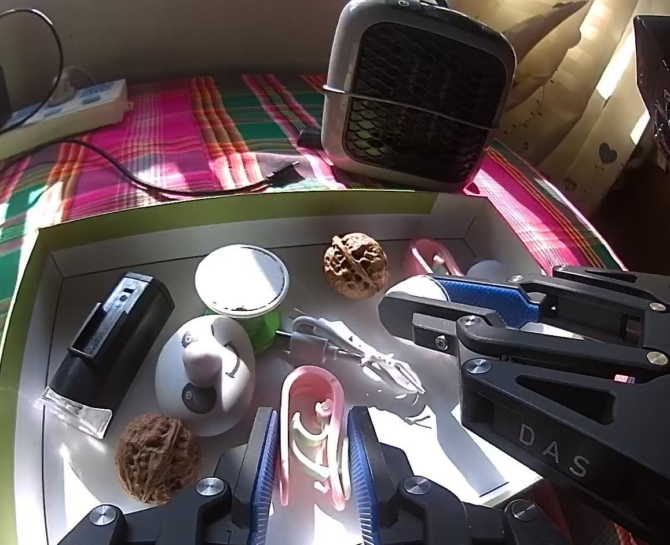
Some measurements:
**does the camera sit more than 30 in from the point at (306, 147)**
no

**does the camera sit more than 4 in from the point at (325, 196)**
yes

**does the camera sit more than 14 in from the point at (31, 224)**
no

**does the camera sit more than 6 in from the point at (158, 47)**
yes

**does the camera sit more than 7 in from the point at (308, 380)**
no

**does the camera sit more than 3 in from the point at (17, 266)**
yes

